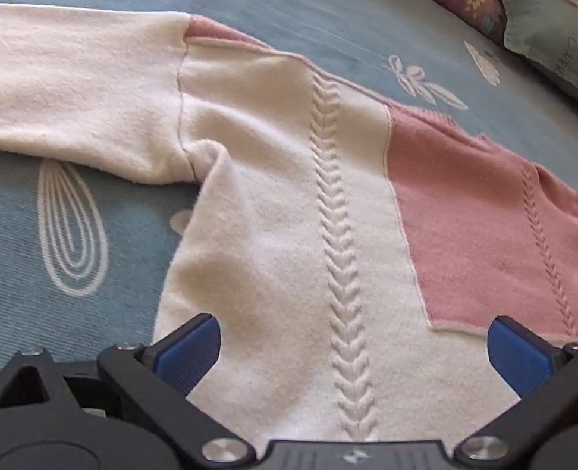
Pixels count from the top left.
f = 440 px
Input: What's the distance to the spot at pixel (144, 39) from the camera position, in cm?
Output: 27.2
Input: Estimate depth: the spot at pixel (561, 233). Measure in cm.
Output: 40.6
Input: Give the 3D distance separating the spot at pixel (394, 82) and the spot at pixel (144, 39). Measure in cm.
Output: 27.9
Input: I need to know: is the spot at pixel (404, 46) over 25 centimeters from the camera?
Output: yes
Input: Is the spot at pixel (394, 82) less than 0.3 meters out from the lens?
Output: no
